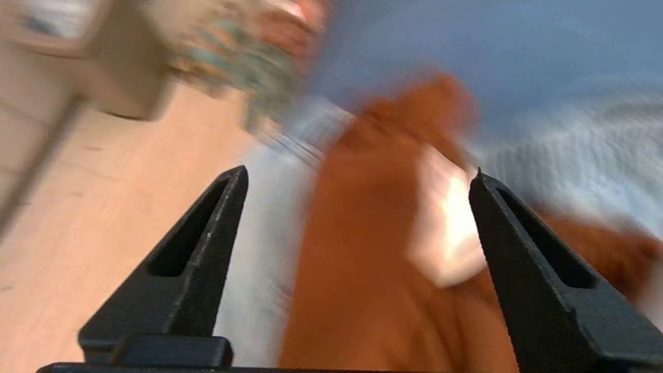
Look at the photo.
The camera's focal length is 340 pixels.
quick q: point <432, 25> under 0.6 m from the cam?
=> yes
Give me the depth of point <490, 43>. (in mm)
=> 253 mm
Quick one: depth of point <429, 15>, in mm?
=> 258 mm
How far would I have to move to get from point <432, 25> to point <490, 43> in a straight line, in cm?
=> 4.6 cm
